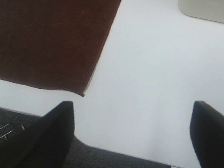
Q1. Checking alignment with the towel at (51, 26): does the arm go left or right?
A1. Left!

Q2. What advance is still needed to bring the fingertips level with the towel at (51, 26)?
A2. About 30.8 cm along the axis.

